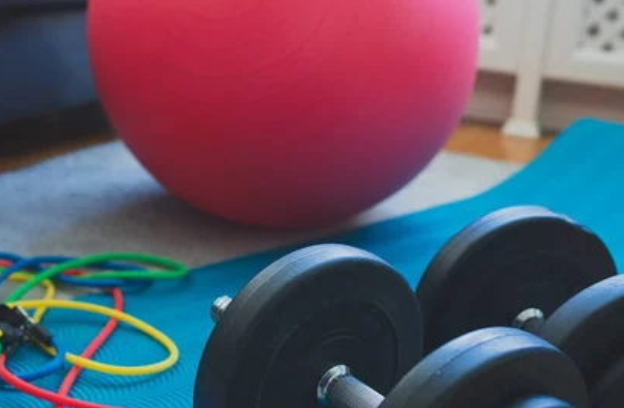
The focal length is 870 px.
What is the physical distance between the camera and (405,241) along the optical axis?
4.63ft

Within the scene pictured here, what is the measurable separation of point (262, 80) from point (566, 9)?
4.13 ft

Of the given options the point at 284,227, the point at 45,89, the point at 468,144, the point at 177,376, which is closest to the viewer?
the point at 177,376

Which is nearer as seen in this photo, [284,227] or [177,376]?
[177,376]

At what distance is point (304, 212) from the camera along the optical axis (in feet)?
4.37

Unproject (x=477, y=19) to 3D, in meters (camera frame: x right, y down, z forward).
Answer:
(0.26, -0.29, 1.38)

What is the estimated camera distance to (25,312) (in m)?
1.07

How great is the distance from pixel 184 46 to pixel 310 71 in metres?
0.18

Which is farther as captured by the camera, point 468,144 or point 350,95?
point 468,144

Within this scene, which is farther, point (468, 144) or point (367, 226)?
point (468, 144)

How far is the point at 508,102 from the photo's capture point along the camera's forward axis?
242cm

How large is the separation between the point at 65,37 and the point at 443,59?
0.84 m

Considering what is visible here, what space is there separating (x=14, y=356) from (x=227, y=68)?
466mm

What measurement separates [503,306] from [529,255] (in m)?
0.06

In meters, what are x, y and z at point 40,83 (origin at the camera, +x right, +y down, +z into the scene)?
(-0.53, -0.24, 1.69)

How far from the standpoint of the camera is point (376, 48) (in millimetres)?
1185

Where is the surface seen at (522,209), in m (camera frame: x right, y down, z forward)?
(0.20, 0.01, 0.84)

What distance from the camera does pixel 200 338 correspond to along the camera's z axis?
42.6 inches

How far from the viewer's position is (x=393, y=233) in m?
1.45

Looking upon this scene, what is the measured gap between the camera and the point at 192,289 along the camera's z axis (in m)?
1.22

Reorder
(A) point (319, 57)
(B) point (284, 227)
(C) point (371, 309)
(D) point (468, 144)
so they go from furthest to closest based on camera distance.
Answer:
1. (D) point (468, 144)
2. (B) point (284, 227)
3. (A) point (319, 57)
4. (C) point (371, 309)

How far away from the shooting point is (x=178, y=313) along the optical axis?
114 cm

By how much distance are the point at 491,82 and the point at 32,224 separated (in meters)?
1.43
